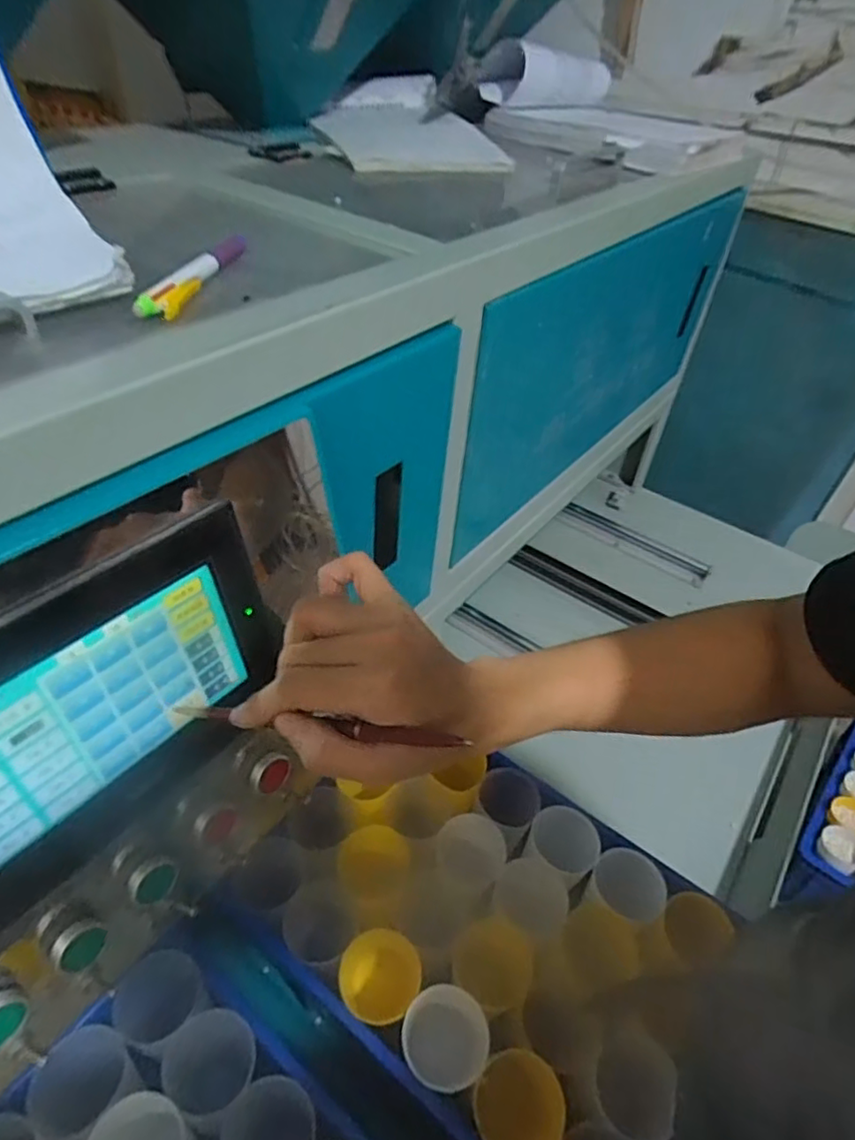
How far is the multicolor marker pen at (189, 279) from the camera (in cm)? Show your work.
Edge pixels: (137, 317), (245, 245)
Actual size across the view: about 8.2 cm
Size in pixels = sqrt((245 - 137)^2 + (317 - 245)^2) = 130 px
Focal length: about 620 px
Distance from the camera = focal length * actual size / size in pixels = 620 * 8.2 / 130 = 39.1 cm
